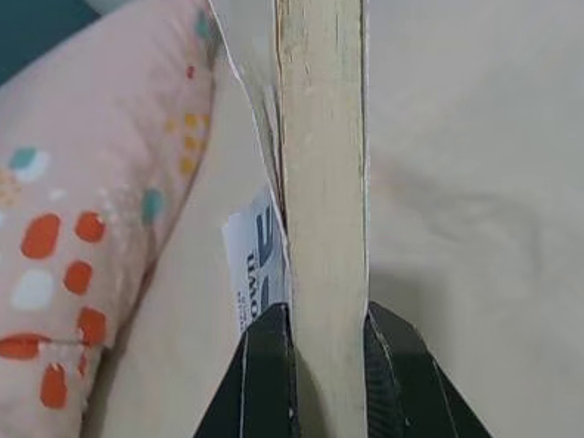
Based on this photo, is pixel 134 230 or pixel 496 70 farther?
pixel 134 230

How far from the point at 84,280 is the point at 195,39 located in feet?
0.994

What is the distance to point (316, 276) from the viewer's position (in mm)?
102

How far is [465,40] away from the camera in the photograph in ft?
1.319

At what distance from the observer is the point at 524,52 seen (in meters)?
0.363

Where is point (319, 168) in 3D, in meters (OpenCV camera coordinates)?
(0.005, -0.009, 0.110)

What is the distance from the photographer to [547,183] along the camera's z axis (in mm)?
298

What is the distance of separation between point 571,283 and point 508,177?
0.073 meters

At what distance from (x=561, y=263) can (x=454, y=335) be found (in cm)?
5.7

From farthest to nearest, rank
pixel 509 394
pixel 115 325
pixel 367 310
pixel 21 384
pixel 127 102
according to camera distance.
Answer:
1. pixel 127 102
2. pixel 115 325
3. pixel 21 384
4. pixel 509 394
5. pixel 367 310

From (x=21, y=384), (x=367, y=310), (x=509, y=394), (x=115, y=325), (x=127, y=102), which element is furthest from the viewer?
(x=127, y=102)

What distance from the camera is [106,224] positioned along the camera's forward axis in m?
0.440

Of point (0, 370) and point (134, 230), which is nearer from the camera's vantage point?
point (0, 370)

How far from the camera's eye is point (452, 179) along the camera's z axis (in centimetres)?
33.7

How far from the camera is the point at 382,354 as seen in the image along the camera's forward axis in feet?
0.286

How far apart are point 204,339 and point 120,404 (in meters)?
0.078

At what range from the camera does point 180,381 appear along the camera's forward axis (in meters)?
0.375

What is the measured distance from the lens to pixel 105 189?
17.85 inches

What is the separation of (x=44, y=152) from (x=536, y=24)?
36.8cm

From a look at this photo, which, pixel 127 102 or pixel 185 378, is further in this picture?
pixel 127 102

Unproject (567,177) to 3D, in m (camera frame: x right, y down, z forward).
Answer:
(0.133, -0.020, 0.294)

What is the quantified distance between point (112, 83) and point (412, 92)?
0.904ft

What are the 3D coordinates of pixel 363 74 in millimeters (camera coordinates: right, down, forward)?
(14, -28, 117)
